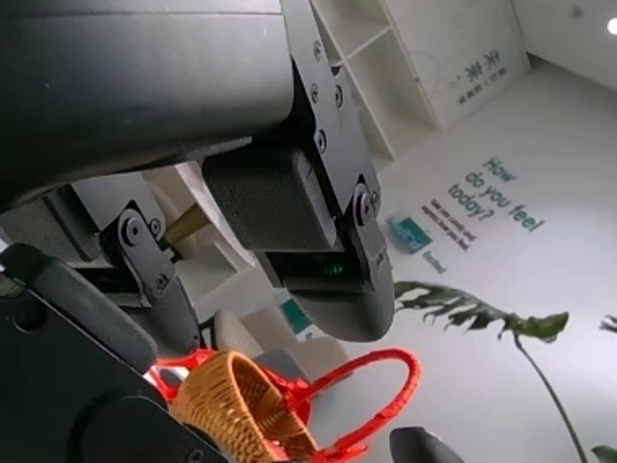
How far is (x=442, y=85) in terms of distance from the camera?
13.783 feet

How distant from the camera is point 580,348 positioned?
2.928 meters

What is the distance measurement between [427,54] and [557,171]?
1.089m

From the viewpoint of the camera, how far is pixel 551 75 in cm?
414.5

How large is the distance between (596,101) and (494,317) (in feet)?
7.573

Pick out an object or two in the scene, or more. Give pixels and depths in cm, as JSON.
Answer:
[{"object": "round recessed ceiling light", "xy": [616, 25], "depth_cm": 341.7}]

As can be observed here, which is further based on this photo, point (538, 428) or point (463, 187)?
point (463, 187)

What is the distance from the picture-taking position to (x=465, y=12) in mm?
4040

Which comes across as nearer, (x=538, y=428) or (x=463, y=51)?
(x=538, y=428)

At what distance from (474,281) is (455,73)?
57.94 inches

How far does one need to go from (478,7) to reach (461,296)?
2.528m

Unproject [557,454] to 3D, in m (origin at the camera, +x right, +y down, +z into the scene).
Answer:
(1.060, 0.947, 2.688)

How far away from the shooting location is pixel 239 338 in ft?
10.459

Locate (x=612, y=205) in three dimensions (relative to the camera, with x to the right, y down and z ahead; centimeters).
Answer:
(154.3, -12.8, 332.7)

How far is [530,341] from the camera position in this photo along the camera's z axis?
10.047 ft

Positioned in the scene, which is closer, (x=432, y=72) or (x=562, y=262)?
(x=562, y=262)

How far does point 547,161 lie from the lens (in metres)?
3.711

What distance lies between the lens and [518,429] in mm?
2828
